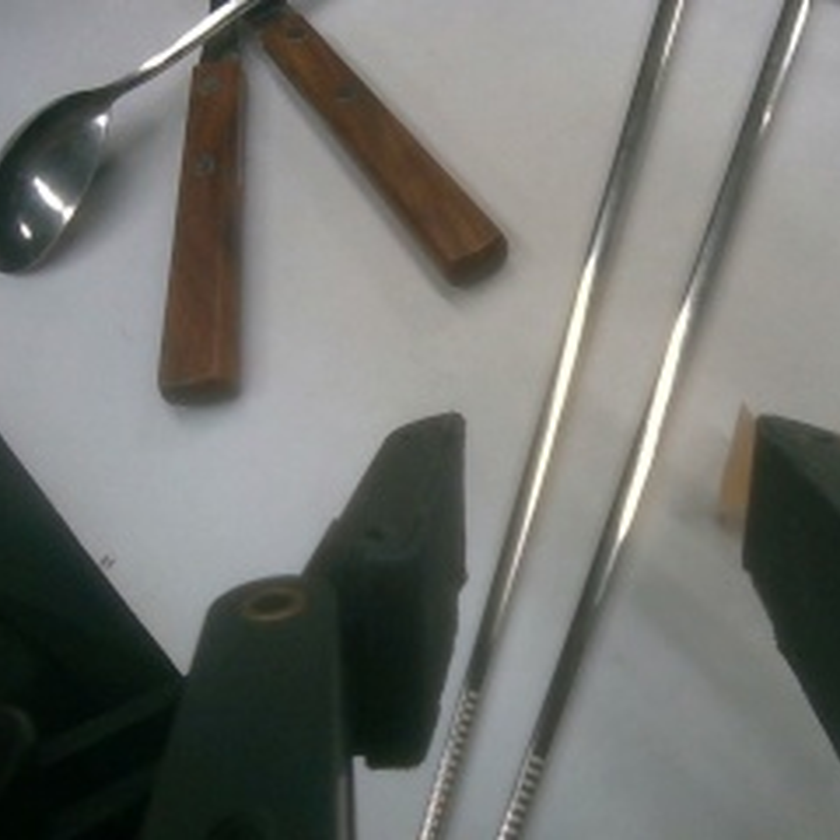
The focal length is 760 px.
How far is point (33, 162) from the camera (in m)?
0.192
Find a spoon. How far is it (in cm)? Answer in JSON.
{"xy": [47, 166], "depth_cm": 19.2}
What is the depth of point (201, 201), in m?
0.181
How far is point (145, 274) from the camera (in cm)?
18.8
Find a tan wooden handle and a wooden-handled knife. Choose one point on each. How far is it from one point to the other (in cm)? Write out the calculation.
Tan wooden handle: pixel (463, 243), depth ≈ 16.7 cm
Wooden-handled knife: pixel (197, 362), depth ≈ 16.4 cm
Offset in the image plane ≈ 6.3 cm
Depth offset = 16.7 - 16.4 = 0.3 cm
Total distance = √(offset in the image plane² + depth offset²) = √(6.3² + 0.3²) = 6.3 cm
